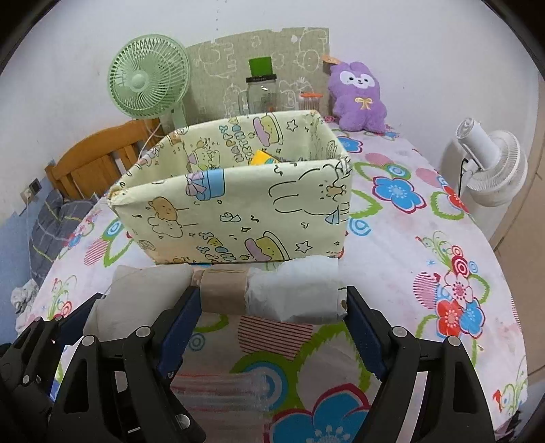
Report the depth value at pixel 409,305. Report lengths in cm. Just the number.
14.2
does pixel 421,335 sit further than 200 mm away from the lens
No
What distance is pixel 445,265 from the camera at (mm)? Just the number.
158
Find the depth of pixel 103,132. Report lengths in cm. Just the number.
54.9
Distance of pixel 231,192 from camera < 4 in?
No
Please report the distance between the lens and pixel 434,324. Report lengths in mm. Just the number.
123
